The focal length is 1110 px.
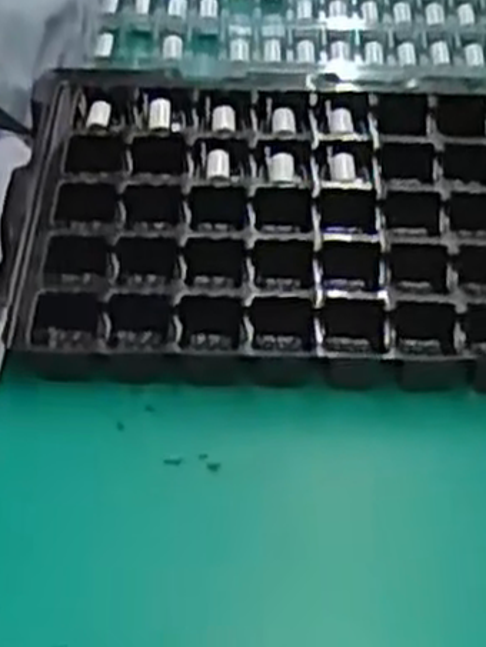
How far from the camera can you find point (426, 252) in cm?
53.5

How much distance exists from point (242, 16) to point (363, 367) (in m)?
0.279

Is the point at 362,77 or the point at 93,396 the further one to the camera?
the point at 362,77

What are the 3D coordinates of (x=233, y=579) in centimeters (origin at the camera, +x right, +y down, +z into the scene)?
(-0.4, 10.3, 44.4)

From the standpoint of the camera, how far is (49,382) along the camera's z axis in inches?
19.92

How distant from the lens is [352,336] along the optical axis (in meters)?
0.509

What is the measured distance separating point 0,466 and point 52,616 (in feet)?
0.254

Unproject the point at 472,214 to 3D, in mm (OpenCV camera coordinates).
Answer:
(116, -55, 558)

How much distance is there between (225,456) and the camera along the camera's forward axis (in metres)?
0.483

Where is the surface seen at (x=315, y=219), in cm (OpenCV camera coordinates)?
(3.6, -5.2, 54.8)

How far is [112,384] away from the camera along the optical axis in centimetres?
51.2

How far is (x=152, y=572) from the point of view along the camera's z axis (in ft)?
1.463

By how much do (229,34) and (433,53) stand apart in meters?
0.123

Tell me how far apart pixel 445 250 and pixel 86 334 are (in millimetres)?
176

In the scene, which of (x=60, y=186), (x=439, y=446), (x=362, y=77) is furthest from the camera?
(x=362, y=77)

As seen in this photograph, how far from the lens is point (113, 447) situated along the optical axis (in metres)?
0.483

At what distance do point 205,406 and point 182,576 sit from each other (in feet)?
0.279

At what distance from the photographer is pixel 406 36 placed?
665mm

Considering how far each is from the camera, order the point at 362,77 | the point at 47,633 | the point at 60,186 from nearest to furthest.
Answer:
the point at 47,633 → the point at 60,186 → the point at 362,77

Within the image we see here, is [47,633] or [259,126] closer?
[47,633]

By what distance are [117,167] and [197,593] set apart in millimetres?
231

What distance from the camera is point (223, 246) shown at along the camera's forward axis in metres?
0.535
